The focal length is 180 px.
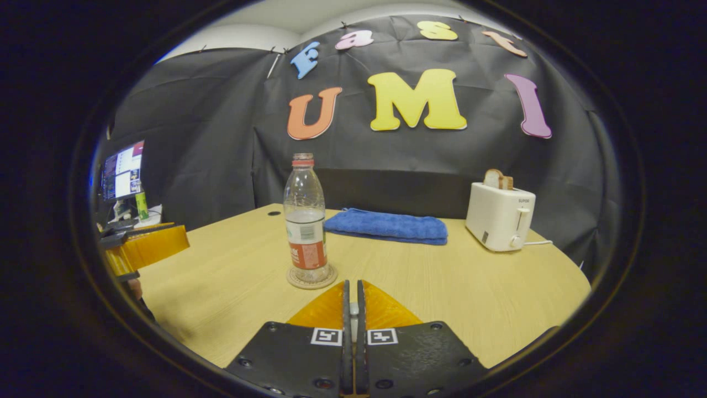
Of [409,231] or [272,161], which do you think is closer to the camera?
[409,231]

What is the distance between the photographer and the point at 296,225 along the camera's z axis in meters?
0.24

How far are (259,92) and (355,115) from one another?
2.314ft

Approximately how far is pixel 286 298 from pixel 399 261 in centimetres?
22.1

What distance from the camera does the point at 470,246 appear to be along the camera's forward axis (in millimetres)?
373

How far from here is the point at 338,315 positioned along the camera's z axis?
0.09 m

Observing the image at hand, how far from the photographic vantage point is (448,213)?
2.012 ft

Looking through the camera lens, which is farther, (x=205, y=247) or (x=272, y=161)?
(x=272, y=161)

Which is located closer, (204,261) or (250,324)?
(250,324)

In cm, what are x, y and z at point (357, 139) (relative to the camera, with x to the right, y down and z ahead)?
(2.6, -35.3, 67.9)

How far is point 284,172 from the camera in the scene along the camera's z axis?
904 millimetres

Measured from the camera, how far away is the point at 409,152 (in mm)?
606

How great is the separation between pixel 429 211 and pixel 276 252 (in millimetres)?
549

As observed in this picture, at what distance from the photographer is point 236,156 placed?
0.82 meters

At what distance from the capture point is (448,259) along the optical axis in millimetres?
329

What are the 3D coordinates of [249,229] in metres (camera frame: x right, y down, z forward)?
(-0.321, 0.049, 0.513)

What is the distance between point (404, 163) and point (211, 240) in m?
0.71
